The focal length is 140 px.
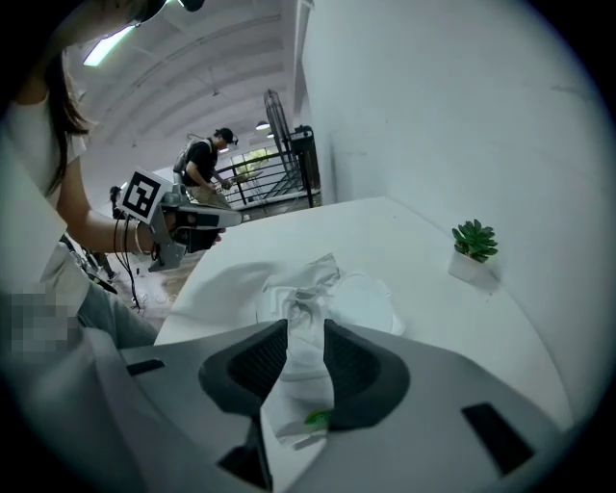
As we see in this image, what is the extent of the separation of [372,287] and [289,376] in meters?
0.11

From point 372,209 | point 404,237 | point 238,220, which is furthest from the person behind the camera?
point 372,209

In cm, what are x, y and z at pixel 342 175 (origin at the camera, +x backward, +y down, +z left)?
(-89.9, -49.5, -23.2)

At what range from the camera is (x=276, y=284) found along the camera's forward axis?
0.17 meters

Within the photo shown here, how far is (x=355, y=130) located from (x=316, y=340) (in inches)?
31.05

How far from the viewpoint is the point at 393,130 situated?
1.057ft

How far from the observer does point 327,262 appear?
0.649 feet

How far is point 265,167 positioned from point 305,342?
121.74 inches

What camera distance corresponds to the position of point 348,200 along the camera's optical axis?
877 millimetres

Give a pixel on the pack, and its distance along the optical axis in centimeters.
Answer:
(371, 299), 12.6 centimeters

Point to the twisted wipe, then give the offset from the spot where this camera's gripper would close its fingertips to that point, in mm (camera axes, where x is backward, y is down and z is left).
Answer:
[308,288], offset (-64, -7, -8)

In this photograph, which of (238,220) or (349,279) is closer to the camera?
(349,279)

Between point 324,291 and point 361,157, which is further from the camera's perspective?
point 361,157

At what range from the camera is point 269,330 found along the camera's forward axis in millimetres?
90

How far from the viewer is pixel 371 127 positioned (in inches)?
16.60

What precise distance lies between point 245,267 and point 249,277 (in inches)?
1.41

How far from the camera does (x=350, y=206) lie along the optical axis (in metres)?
0.43

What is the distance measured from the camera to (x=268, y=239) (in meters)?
0.35

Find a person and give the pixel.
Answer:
[202, 165]

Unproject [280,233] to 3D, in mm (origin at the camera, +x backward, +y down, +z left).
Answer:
(-363, -41, 68)
